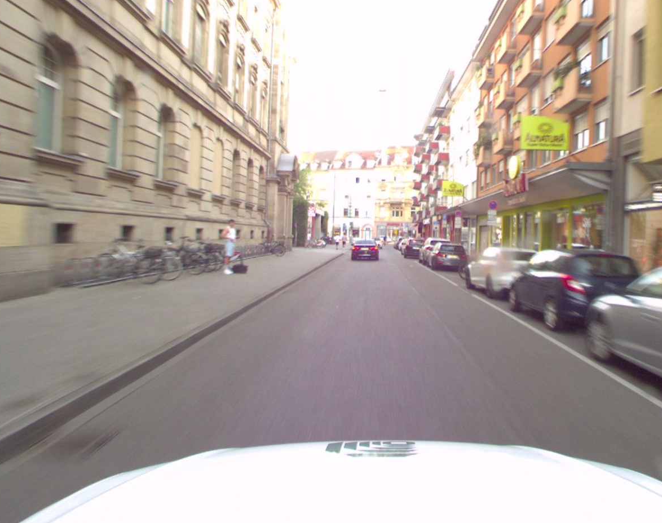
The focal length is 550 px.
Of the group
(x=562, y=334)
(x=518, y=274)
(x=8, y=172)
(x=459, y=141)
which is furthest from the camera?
(x=459, y=141)

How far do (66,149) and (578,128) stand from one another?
17.9 meters

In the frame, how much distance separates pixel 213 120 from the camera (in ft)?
82.1

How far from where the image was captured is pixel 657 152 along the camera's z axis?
12675 millimetres

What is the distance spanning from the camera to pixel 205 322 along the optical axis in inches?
349

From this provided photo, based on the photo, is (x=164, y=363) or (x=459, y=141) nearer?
(x=164, y=363)

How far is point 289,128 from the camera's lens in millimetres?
43499

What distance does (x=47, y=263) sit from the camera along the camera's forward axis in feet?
37.6

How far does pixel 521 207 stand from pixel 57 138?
22578 millimetres

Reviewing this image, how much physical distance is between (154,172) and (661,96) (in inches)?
602

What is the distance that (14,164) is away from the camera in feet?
35.2

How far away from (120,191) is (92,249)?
2802mm

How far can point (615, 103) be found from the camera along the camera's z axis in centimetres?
1715

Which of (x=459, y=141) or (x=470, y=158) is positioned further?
(x=459, y=141)

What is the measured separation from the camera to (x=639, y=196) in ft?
54.3

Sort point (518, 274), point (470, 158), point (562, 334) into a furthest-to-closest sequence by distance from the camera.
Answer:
1. point (470, 158)
2. point (518, 274)
3. point (562, 334)

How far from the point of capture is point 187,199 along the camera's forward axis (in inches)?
876

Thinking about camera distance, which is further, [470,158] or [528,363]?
[470,158]

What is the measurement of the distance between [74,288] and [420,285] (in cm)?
974

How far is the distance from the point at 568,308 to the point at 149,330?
6.70m

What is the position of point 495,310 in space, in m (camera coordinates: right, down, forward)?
(3.63, 1.04, 11.75)

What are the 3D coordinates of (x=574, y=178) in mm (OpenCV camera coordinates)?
(8410, -2807, 18106)

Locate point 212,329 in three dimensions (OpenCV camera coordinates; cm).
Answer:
(-182, 105, 883)
